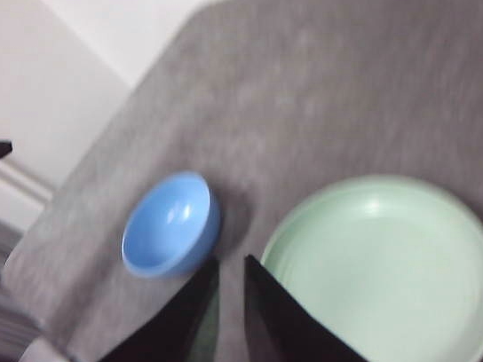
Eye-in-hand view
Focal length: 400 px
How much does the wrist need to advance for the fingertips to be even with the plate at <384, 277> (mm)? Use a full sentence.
For the fingertips to be even with the plate at <384, 277>, the arm must advance 184 millimeters.
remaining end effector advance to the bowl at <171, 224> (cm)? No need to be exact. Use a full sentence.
Counting only the direction the gripper points, the bowl at <171, 224> is ahead of the jaw tips by 37 centimeters.
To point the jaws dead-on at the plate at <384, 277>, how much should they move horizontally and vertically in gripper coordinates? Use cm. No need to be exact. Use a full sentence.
To center the plate at <384, 277> on the tool axis, the gripper moves 13 centimeters right and 14 centimeters down.
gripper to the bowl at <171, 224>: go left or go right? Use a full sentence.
Aligning the TCP with the bowl at <171, 224> requires a shift to the left.
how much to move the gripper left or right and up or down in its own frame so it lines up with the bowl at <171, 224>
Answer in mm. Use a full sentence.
The sideways and vertical offset from the gripper's axis to the bowl at <171, 224> is 78 millimeters left and 187 millimeters down.
